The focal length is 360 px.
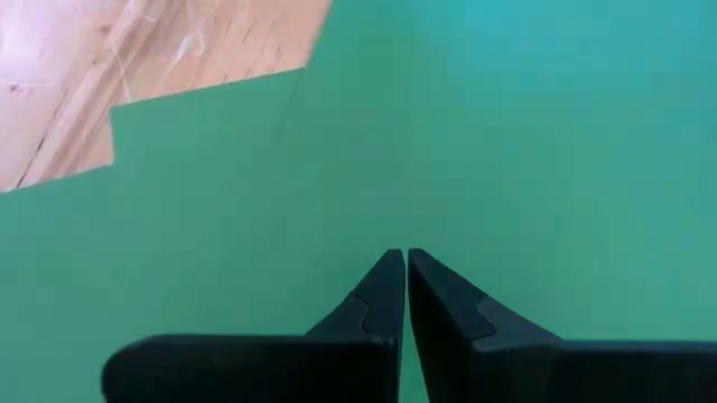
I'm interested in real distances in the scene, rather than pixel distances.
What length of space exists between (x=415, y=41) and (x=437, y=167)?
53mm

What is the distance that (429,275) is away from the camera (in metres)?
0.083

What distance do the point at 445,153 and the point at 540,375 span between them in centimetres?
10.4

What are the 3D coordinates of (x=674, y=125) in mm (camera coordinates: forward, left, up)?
(137, -120, 30)

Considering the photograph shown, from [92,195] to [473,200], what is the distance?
0.137m

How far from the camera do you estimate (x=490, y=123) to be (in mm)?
137

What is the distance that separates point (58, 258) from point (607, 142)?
202mm

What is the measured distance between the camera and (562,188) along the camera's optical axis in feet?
0.432

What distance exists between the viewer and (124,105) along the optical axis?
137 millimetres

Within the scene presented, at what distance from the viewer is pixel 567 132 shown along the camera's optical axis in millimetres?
136

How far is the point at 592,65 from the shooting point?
0.467 ft

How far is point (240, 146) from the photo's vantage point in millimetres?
134

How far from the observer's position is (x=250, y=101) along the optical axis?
138 mm

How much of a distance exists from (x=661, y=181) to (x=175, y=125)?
182 millimetres

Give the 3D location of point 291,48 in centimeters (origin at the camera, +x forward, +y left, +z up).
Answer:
(14.3, 2.8, 6.2)

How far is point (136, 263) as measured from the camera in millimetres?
124

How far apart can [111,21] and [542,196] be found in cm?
18.3

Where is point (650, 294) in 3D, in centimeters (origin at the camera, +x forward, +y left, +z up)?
(12.5, -10.0, -3.1)
